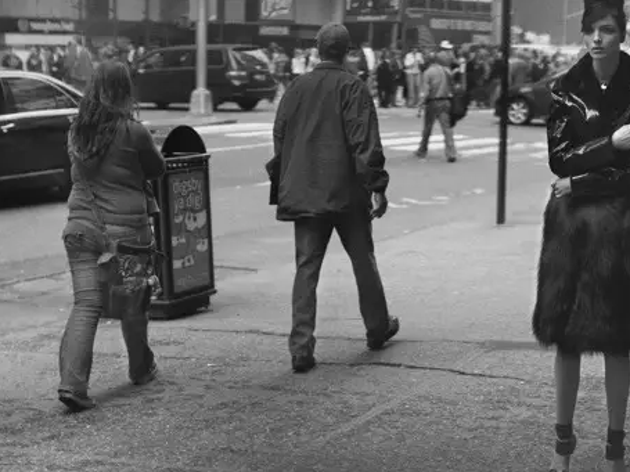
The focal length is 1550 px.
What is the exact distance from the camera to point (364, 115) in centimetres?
814

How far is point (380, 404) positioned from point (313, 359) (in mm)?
979

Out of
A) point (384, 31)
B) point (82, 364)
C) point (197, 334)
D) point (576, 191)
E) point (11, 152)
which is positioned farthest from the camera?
point (384, 31)

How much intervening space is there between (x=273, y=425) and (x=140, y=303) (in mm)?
1076

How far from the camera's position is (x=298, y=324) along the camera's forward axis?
8217 millimetres

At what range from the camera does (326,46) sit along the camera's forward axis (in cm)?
827

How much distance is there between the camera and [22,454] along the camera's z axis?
6.55m

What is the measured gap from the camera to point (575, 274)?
18.8 ft

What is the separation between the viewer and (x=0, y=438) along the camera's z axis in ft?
22.5

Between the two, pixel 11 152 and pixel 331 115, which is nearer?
pixel 331 115

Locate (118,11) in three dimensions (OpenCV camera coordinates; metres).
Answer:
(-8.17, -9.33, 64.98)

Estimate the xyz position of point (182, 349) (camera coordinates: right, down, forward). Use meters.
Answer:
(-0.76, 0.65, 8.91)

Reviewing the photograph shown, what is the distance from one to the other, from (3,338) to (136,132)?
2.48 m

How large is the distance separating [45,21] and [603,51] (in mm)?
55060

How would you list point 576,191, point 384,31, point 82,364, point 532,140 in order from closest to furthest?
point 576,191 < point 82,364 < point 532,140 < point 384,31

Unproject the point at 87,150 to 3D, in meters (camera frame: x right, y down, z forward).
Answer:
(-1.07, -0.41, 7.41)

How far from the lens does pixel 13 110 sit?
58.2 feet

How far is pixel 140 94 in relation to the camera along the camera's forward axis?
129 ft

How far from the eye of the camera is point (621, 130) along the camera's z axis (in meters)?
5.66

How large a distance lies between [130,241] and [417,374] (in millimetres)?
1682

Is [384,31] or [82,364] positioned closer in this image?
[82,364]

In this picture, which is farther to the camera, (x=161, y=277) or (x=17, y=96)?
(x=17, y=96)

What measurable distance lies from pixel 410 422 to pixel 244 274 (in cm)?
524
